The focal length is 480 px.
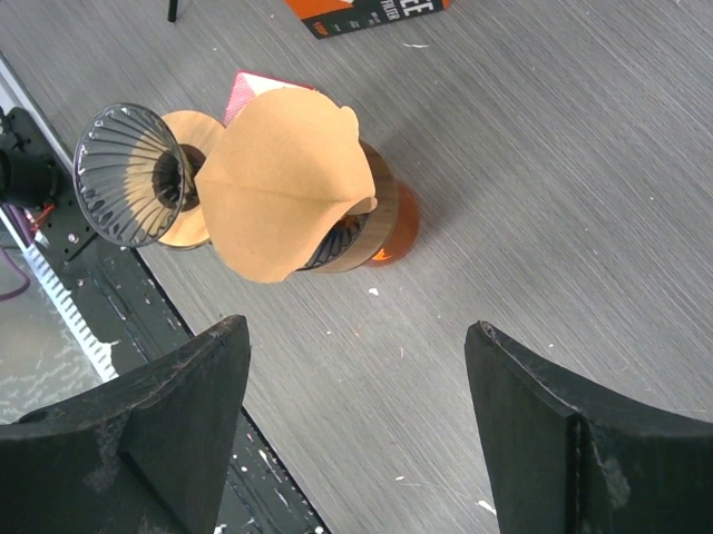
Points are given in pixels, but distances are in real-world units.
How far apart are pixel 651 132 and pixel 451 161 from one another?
171 millimetres

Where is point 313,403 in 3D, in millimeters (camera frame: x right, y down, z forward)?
(-43, 141, 495)

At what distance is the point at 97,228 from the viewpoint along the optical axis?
390 millimetres

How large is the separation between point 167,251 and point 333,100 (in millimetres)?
249

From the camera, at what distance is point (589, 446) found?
6.8 centimetres

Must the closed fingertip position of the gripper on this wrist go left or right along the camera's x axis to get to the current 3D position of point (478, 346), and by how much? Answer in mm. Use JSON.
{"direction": "right", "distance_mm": 34}

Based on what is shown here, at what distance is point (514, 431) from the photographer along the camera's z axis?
0.334 ft

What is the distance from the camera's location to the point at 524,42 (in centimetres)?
43.6

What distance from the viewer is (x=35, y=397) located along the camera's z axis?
59.5 cm

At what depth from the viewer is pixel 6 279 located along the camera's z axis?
0.611 meters

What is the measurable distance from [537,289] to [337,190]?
26.0cm

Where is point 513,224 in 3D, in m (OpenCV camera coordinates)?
(0.144, -0.039, 0.439)

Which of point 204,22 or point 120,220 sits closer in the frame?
point 120,220

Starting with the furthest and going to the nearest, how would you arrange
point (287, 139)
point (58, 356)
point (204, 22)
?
point (58, 356), point (204, 22), point (287, 139)

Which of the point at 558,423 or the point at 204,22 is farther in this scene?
the point at 204,22

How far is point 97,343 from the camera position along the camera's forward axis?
0.569 m

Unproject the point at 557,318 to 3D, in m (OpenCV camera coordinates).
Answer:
(0.181, 0.047, 0.428)

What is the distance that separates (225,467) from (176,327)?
1.466ft

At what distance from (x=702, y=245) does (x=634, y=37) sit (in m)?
0.188

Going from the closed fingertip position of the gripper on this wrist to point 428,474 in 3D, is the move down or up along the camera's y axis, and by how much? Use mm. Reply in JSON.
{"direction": "down", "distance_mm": 181}

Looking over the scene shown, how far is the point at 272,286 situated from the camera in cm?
50.8

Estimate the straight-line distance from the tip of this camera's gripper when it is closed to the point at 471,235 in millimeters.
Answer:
323

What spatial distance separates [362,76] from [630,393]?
386 mm

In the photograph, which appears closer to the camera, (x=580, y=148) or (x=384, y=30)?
(x=580, y=148)

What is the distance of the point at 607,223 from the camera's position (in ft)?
1.365

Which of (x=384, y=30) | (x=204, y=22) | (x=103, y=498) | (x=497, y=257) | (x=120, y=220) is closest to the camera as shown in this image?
(x=103, y=498)

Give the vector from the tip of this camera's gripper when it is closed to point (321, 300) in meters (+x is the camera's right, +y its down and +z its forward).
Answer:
(-0.035, 0.015, 0.344)
